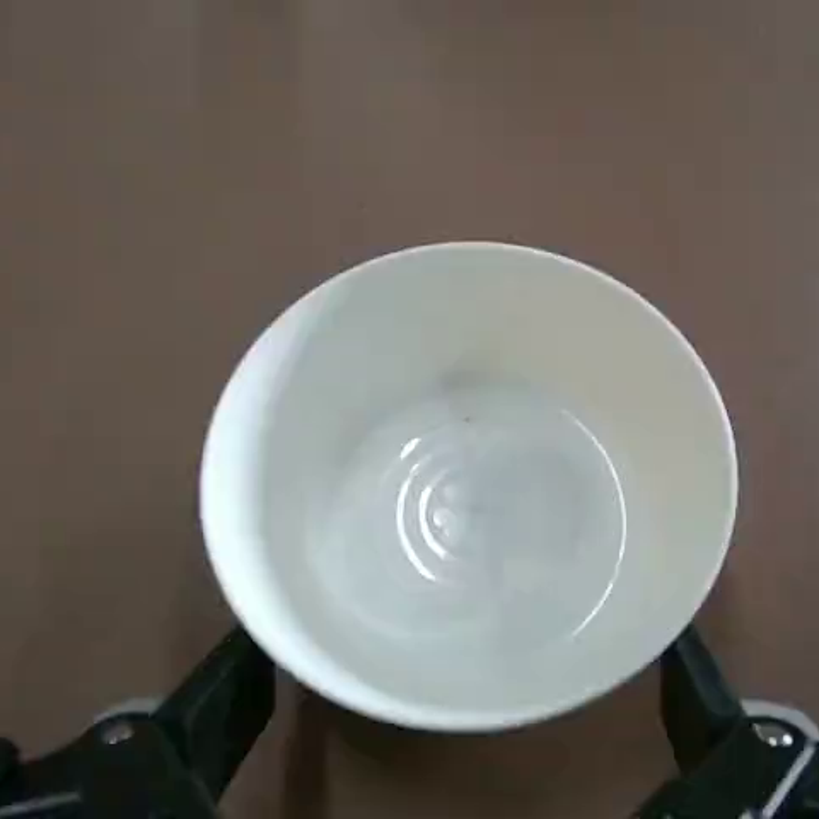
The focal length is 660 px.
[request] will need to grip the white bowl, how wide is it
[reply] 11.4 cm
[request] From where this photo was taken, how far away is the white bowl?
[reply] 18.5 cm
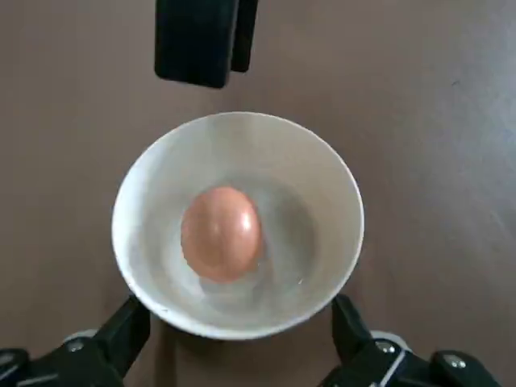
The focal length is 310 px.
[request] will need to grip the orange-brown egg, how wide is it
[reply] 4.2 cm
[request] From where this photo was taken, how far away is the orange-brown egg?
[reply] 14.9 cm
